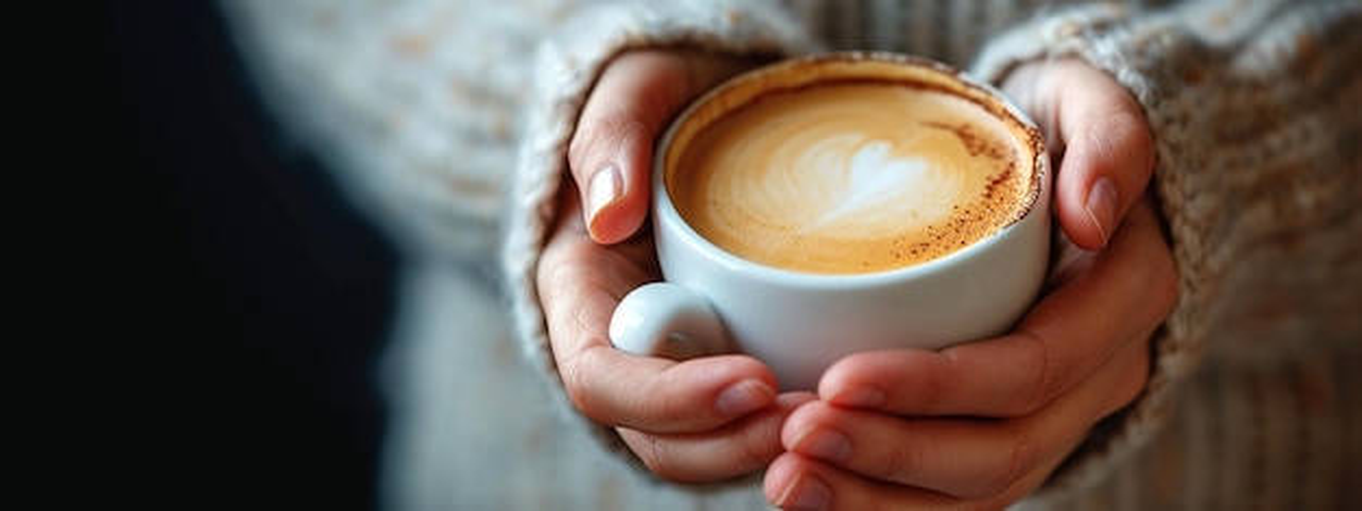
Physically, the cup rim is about 10.8cm in length.
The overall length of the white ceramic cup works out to 11.5cm.
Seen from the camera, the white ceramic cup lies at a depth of 55.0cm.
